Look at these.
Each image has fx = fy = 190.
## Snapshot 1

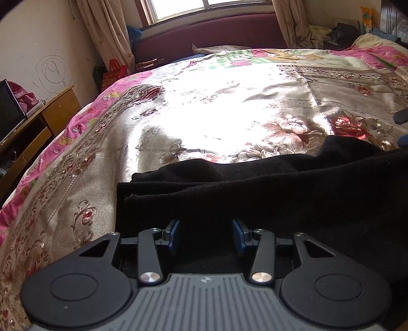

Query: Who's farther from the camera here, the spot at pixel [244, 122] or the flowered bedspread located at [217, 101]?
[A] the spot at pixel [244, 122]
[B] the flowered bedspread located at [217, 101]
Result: B
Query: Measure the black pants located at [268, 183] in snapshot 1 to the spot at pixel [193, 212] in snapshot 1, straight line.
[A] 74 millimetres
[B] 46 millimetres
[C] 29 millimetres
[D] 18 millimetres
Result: A
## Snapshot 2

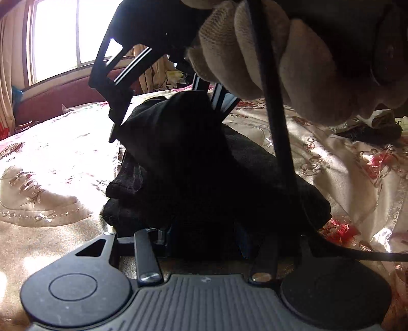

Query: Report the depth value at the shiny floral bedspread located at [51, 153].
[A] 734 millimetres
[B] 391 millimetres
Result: B
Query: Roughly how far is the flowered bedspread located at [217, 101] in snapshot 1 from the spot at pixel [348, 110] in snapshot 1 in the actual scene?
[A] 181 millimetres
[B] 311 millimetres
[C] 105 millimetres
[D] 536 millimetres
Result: B
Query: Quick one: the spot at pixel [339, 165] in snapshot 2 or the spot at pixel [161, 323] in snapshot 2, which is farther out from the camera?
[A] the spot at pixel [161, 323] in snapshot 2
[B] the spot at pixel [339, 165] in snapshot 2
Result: B
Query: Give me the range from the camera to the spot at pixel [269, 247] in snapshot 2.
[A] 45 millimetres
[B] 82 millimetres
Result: B
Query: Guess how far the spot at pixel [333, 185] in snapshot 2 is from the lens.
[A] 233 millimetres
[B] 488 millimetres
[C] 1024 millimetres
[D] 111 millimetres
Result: A
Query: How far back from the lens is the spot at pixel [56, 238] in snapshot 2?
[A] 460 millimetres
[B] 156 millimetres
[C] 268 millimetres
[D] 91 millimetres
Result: B
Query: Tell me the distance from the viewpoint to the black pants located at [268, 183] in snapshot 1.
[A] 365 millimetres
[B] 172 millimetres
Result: B
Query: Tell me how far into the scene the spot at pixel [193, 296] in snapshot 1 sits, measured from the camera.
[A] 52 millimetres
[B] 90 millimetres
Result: A
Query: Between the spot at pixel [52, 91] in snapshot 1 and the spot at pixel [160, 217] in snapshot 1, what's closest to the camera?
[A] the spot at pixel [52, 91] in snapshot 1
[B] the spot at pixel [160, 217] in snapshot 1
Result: B
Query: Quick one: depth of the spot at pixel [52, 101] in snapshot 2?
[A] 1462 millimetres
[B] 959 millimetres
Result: A
